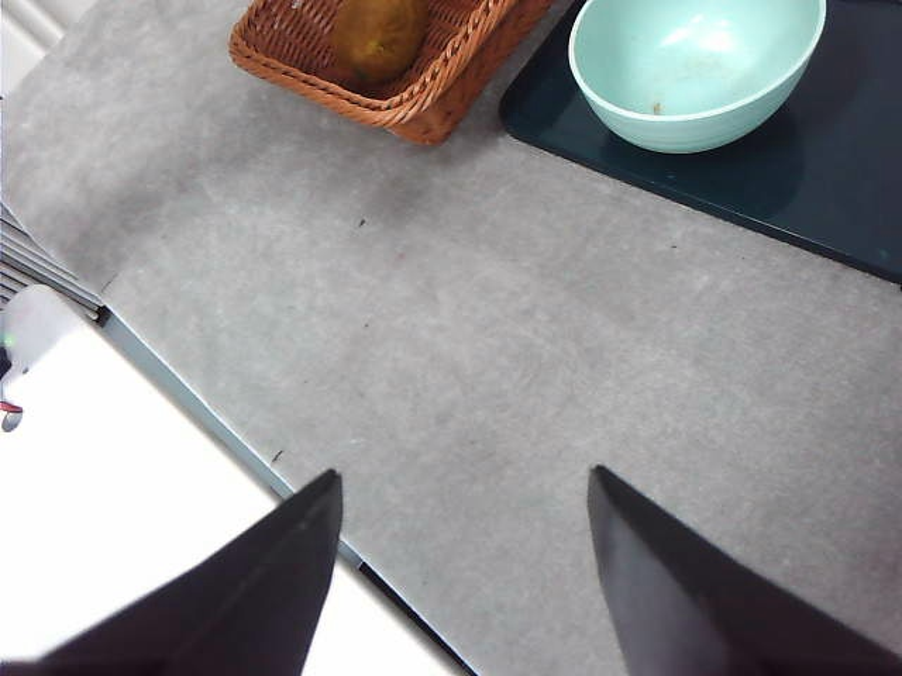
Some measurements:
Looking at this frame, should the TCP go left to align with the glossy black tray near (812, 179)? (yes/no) No
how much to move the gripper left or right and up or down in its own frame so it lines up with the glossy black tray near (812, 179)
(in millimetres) The in-plane displacement from the gripper axis to the glossy black tray near (812, 179) amounts to 175 mm right and 30 mm up.
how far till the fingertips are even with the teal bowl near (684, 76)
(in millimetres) I'd say 294 mm.
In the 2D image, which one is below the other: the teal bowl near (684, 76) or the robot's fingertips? The robot's fingertips appear below the teal bowl near (684, 76) in the 2D image.
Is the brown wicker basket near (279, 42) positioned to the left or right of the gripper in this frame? Easy: left.
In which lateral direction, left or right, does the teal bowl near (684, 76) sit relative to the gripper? Right for the teal bowl near (684, 76).
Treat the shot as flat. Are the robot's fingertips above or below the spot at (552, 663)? In the shot, the robot's fingertips are above the spot at (552, 663).
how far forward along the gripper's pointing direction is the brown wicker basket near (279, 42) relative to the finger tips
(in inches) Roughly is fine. Around 16 in forward.
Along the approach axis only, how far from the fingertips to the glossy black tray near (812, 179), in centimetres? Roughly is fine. The glossy black tray near (812, 179) is 22 cm ahead.
